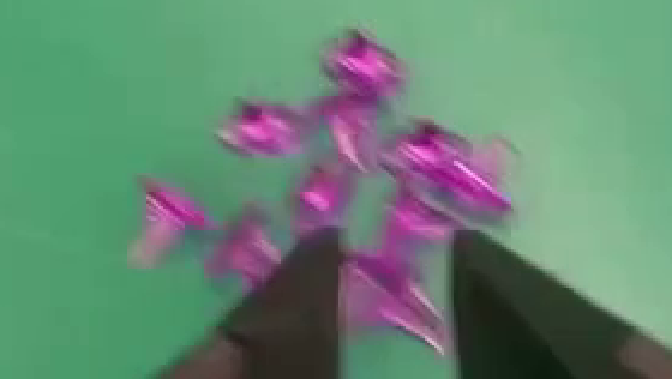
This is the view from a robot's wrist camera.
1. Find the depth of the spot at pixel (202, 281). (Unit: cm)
approx. 20.3 centimeters
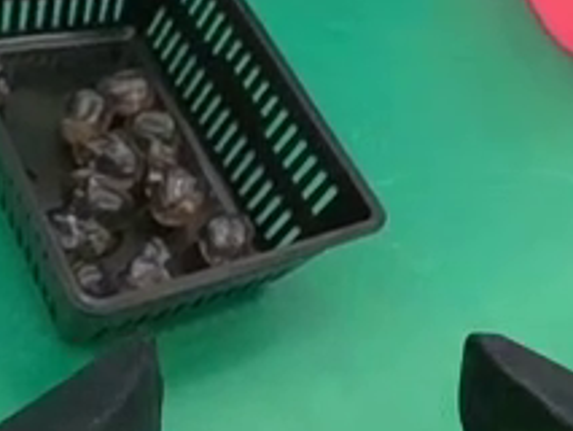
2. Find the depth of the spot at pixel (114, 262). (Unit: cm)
approx. 28.1 centimeters
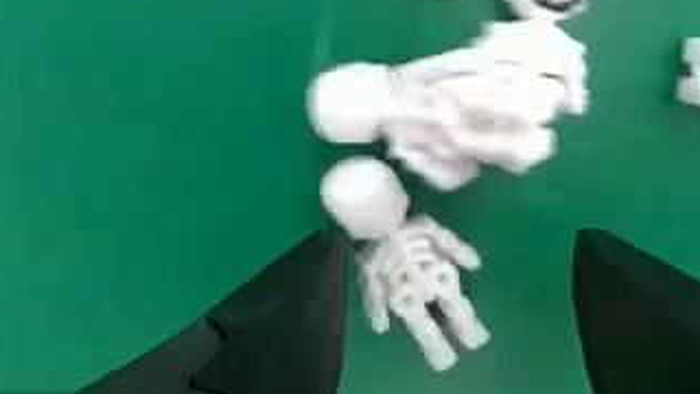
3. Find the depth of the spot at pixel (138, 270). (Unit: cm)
approx. 11.7 centimeters
